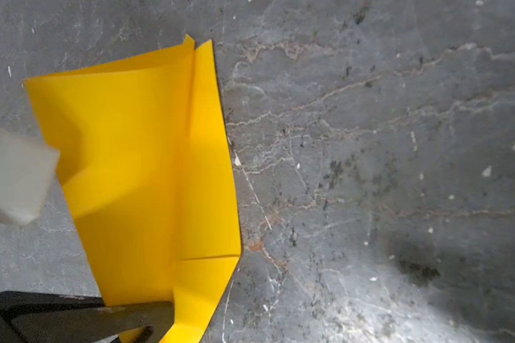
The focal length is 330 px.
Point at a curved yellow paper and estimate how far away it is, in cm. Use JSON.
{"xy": [130, 118], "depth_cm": 14.8}
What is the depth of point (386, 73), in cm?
11.7
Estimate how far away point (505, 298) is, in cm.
10.3
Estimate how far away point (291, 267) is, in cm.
14.9
